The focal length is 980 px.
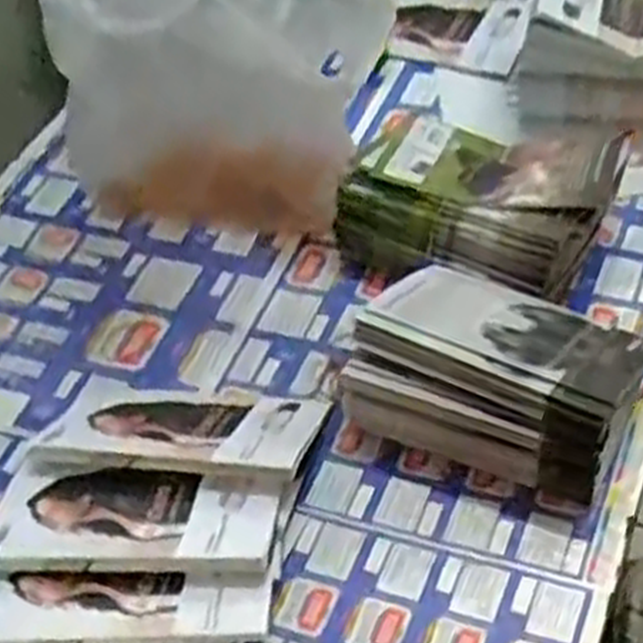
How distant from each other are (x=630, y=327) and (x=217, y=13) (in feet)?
1.136

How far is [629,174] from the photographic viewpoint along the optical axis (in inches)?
33.39

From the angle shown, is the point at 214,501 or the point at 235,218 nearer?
the point at 214,501

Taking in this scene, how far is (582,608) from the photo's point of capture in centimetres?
56.4

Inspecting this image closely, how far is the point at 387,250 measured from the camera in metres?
0.757

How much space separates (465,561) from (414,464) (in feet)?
0.264

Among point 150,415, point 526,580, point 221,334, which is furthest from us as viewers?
point 221,334

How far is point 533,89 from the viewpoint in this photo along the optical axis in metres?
0.857

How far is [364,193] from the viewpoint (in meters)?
0.755

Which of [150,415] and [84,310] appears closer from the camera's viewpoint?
[150,415]

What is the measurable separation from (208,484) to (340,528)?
0.088 metres

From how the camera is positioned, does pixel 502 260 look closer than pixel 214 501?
No

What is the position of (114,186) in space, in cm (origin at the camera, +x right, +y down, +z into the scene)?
(-15.4, -9.9, 80.5)

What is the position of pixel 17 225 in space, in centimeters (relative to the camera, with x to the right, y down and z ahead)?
(-25.1, -7.5, 89.4)

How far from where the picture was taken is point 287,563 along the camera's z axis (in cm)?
61.5

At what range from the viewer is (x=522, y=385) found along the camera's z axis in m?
0.594

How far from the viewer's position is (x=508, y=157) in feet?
2.580

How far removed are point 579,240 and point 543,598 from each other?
0.857ft

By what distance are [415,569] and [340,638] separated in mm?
66

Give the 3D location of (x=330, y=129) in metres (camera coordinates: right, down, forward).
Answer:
(0.009, -0.133, 0.727)

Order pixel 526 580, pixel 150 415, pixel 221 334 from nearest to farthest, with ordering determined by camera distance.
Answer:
pixel 526 580
pixel 150 415
pixel 221 334

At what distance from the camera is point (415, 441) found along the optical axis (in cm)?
64.9

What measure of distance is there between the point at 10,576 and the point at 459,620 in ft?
0.895
